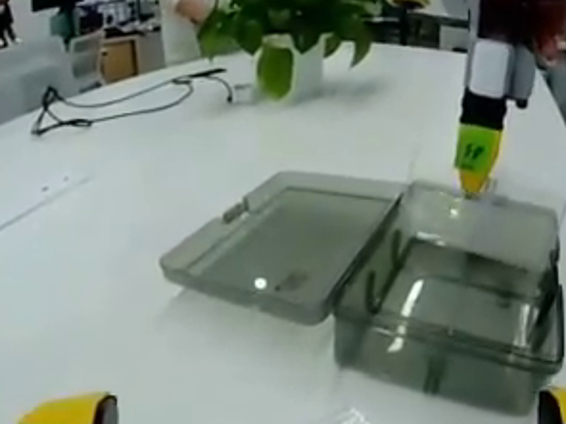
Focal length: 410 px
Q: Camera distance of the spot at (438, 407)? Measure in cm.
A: approx. 17.9 cm
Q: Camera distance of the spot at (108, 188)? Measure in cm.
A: approx. 43.7 cm
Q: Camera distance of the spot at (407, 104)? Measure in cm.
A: approx. 72.3 cm
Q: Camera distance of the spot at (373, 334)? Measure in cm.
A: approx. 18.5 cm
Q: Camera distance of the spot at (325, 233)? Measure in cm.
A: approx. 28.6 cm
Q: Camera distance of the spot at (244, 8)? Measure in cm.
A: approx. 64.8 cm
